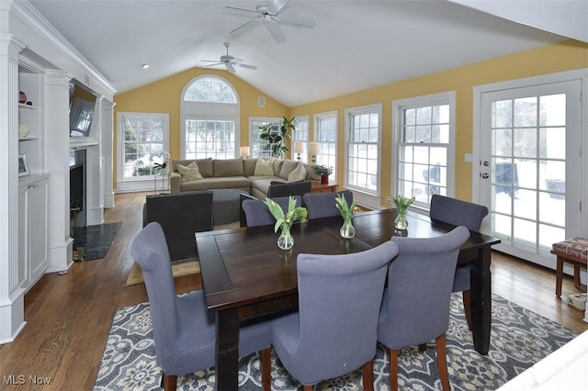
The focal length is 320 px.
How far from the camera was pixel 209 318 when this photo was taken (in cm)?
158

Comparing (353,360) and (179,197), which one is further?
(179,197)

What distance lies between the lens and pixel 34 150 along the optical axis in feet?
9.87

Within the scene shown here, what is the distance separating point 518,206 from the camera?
3.64 metres

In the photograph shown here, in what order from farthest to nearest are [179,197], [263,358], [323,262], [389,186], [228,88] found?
[228,88] > [389,186] > [179,197] > [263,358] > [323,262]

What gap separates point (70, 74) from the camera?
3.21 meters

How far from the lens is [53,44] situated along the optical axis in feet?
10.2

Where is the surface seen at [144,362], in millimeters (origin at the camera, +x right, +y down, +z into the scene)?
(-925, 1034, 1968)

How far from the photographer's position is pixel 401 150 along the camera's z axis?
5.44 m

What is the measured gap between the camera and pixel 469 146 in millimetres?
4164

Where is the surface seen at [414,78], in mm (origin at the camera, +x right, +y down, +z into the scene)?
(1885, -1828, 4953)

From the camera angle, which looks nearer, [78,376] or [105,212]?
[78,376]

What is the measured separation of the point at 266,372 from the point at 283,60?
5.90 m

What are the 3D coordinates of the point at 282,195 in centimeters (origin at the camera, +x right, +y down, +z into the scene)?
(-14, 1, 396)

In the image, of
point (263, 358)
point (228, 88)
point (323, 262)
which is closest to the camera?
point (323, 262)

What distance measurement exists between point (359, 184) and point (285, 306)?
5.44 meters

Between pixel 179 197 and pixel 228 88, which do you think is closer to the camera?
pixel 179 197

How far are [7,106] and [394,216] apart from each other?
2827mm

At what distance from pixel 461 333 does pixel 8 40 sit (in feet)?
11.8

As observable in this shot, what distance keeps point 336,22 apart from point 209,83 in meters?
5.29

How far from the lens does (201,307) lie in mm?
1683

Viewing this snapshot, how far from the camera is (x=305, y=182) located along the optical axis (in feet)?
14.3

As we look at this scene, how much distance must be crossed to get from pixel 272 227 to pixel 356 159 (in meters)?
4.76
